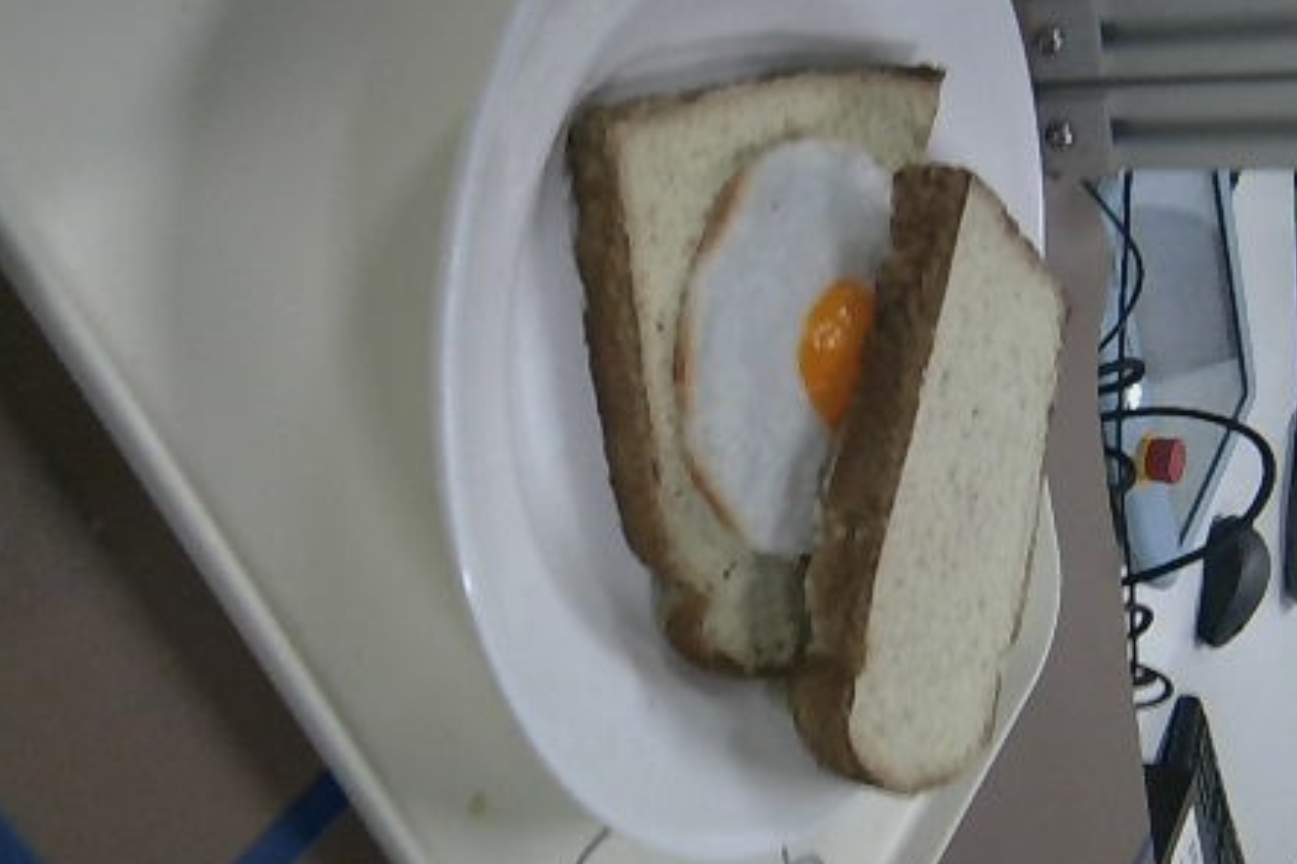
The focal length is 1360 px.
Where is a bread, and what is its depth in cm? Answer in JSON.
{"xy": [938, 426], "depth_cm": 29.3}
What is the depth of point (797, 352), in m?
0.282
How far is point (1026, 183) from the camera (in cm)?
38.2
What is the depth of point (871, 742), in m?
0.294
